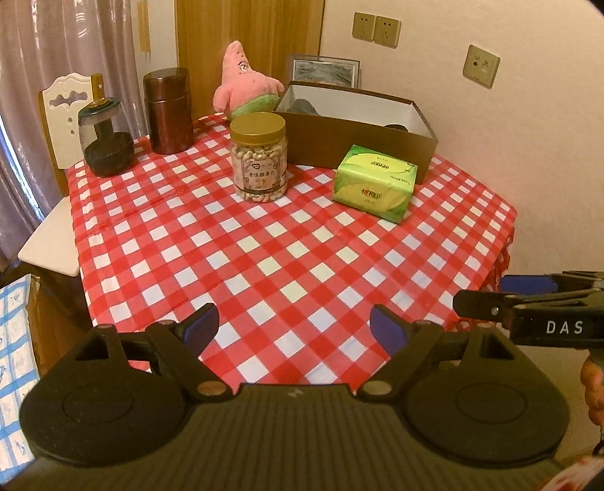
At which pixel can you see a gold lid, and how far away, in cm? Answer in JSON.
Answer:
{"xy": [258, 128], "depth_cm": 42.3}

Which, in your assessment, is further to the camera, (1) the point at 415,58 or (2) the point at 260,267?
(1) the point at 415,58

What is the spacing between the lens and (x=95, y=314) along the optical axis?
1.027 feet

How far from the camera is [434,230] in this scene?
0.48 metres

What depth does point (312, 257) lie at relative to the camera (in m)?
0.42

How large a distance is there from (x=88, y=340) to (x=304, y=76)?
0.86 metres

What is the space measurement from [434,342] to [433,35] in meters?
0.79

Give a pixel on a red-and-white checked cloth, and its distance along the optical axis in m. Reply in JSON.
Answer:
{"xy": [287, 249], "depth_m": 0.432}

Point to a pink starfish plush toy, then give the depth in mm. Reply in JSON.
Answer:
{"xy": [244, 85], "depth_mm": 633}

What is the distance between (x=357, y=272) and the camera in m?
0.41

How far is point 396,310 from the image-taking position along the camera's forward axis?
366mm

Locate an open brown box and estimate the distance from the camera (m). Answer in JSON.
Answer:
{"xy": [362, 128], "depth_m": 0.508}

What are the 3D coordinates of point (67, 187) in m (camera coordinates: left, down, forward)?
(1.035, -0.237, 0.955)

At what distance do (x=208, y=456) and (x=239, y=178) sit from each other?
46.9 centimetres

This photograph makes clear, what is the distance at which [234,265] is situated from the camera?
15.85 inches

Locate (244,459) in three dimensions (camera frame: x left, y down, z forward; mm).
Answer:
(9, 39, 38)

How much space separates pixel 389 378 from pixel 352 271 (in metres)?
0.36

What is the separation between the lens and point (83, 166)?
0.55 m

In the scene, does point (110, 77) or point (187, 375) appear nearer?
point (187, 375)

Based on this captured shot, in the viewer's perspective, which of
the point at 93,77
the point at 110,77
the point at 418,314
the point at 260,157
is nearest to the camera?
the point at 418,314

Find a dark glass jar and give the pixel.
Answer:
[108,142]

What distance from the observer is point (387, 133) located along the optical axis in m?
0.51

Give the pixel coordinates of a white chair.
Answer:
(64, 113)
